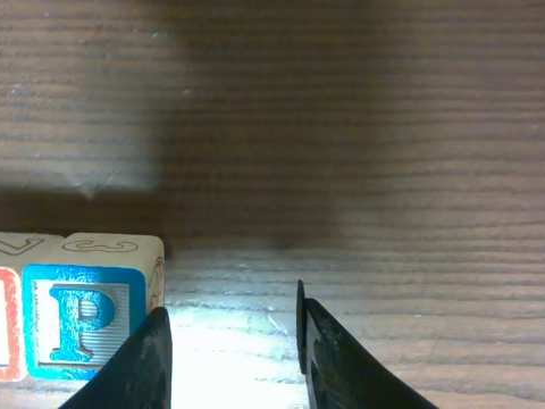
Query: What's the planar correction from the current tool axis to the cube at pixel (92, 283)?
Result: left 3.2 cm and up 1.8 cm
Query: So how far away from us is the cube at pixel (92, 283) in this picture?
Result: 8.7 cm
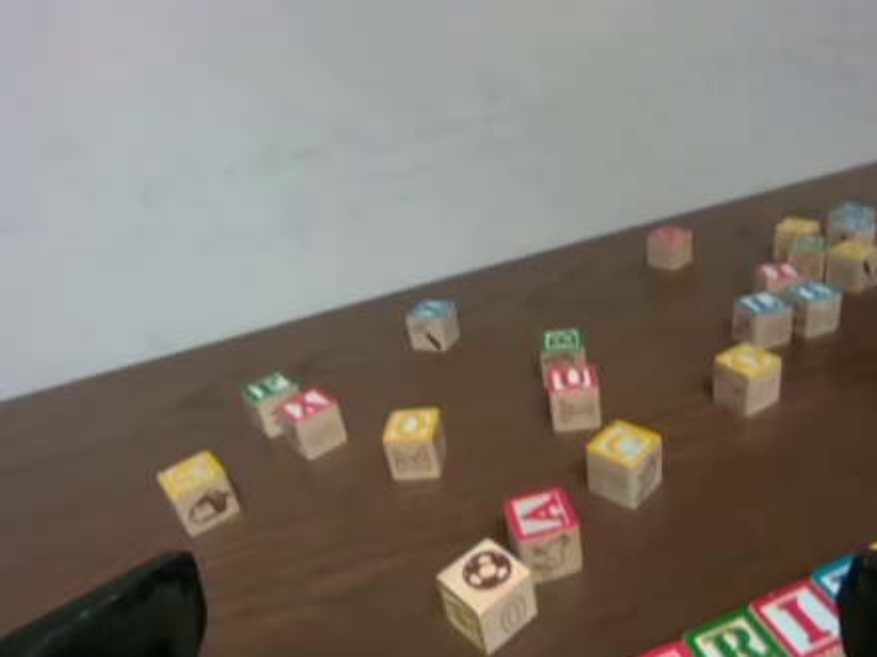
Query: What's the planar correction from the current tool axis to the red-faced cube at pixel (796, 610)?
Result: right 10.7 cm and down 12.1 cm
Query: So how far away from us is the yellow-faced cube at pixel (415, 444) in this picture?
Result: 37.1 cm
